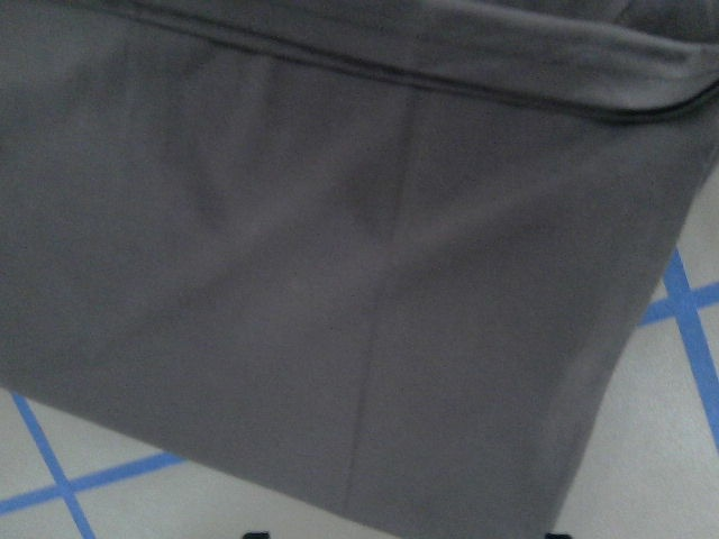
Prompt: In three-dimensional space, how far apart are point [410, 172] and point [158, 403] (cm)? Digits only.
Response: 20.3

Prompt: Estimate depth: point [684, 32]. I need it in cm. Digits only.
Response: 22.4

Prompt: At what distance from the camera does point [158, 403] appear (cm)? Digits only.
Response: 31.3

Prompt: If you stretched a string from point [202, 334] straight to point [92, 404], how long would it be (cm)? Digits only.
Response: 9.2

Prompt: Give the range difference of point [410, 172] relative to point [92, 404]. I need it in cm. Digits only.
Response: -6.2

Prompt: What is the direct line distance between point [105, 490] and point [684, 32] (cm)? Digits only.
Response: 40.6

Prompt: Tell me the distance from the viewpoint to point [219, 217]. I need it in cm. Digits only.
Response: 28.5

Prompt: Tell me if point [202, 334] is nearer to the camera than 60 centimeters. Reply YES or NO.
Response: YES

